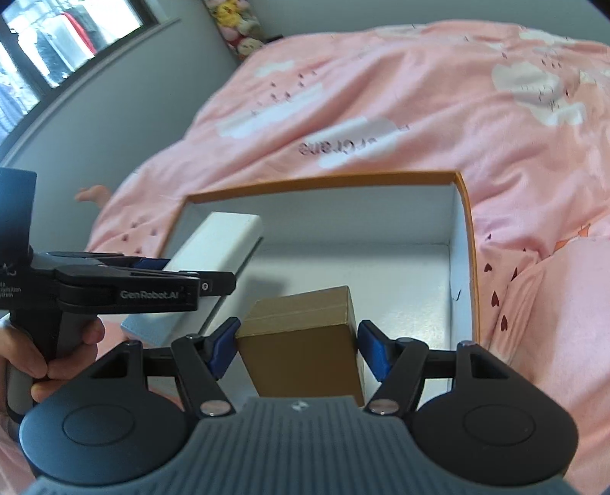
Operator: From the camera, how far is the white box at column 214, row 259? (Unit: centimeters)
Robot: Roughly 22.9 centimeters from the viewpoint.
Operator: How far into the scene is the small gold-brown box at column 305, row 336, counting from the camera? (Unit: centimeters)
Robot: Roughly 11.8 centimeters from the viewpoint.
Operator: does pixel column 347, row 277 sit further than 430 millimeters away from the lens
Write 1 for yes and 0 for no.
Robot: 0
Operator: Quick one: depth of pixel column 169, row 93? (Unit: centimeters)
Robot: It's 136.7 centimeters away.
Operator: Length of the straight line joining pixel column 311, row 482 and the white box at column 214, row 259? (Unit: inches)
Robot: Around 8.3 inches, point to point.
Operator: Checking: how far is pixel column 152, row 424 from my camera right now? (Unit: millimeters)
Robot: Somewhere near 45 millimeters.
